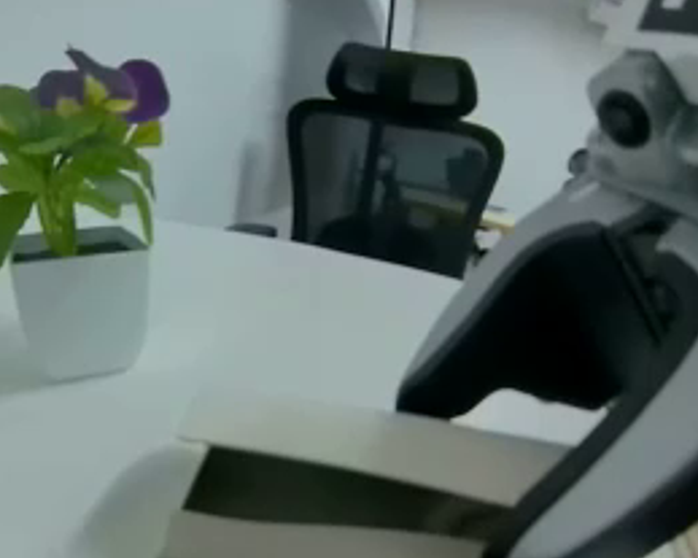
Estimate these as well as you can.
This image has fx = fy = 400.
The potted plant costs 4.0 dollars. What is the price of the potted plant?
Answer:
The potted plant costs 4.0 dollars.
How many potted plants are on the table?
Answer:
One potted plant
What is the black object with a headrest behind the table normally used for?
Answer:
It is normally used for sitting on.
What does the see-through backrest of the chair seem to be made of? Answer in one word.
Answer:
Mesh
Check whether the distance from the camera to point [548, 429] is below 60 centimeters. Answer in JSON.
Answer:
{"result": true}
